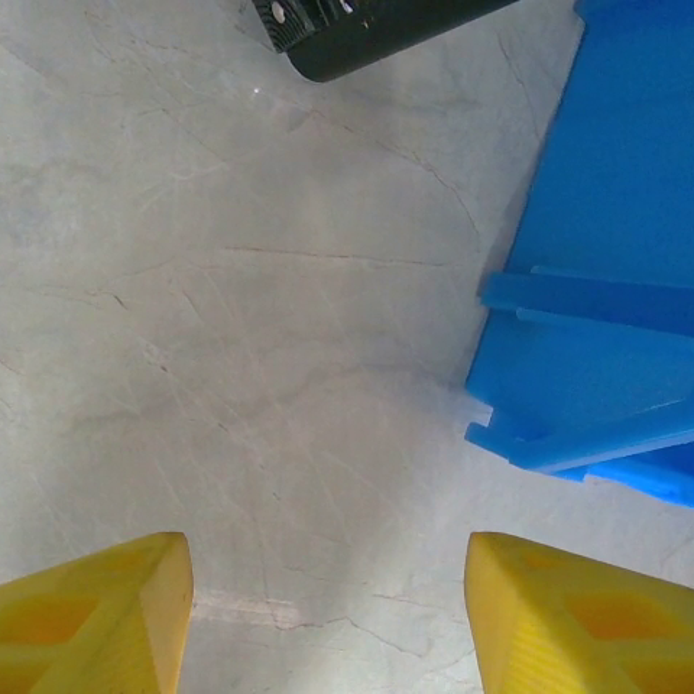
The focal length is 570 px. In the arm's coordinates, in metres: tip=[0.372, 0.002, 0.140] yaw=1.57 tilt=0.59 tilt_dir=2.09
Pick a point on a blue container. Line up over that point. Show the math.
Blue container: at (635, 297)
Where the gripper would land: (149, 400)
Gap right in the image ≈ 0.142 m
Gap up in the image ≈ 0.034 m
Image right, in the arm's axes = (cos(yaw), sin(yaw)) = (cos(1.57), sin(1.57)) = (0.001, 1.000)
Image up, in the arm's axes = (-sin(yaw), cos(yaw)) = (-1.000, 0.001)
Move = gap right * image right + gap up * image up = 0.142 * (0.001, 1.000) + 0.034 * (-1.000, 0.001) = (-0.034, 0.142) m
Goal = tip + move = (0.372, 0.002) + (-0.034, 0.142) = (0.338, 0.144) m
Length of the move = sqrt((-0.034)^2 + 0.142^2) = 0.146 m
Lined up to begin with (within 0.02 m)? 0.146 >= 0.02, so no
